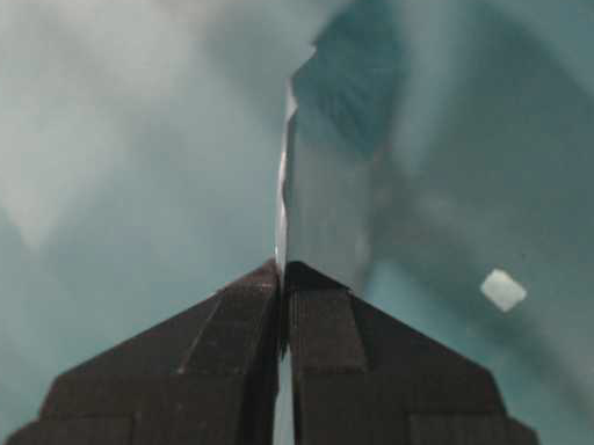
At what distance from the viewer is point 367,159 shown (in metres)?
0.305

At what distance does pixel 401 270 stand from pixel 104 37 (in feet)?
0.575

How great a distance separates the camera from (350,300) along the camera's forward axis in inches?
4.80

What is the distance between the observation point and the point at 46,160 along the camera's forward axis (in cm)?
38.2

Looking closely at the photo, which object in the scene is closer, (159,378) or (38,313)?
(159,378)

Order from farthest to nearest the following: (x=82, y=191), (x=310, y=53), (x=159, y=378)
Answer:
(x=82, y=191) → (x=310, y=53) → (x=159, y=378)

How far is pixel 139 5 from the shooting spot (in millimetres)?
343

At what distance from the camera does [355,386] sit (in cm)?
8.7

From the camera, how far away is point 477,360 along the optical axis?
0.299m

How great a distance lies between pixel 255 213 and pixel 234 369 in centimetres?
23.9

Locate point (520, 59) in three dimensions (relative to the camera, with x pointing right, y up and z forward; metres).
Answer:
(0.080, 0.059, 0.274)

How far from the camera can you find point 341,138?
0.300m

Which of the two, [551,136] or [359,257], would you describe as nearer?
[551,136]

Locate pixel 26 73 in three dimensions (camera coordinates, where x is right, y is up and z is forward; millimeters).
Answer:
(-135, 74, 379)

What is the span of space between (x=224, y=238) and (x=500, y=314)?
126mm

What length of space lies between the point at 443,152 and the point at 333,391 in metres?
0.217

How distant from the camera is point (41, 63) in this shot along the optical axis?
1.226 feet

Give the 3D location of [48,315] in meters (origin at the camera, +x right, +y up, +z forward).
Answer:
(-0.132, -0.050, 0.398)

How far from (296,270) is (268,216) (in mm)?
190

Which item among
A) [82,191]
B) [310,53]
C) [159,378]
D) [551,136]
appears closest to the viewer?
[159,378]

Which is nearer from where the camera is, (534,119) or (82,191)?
(534,119)

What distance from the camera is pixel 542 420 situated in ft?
0.954

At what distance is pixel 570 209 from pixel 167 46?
0.185m
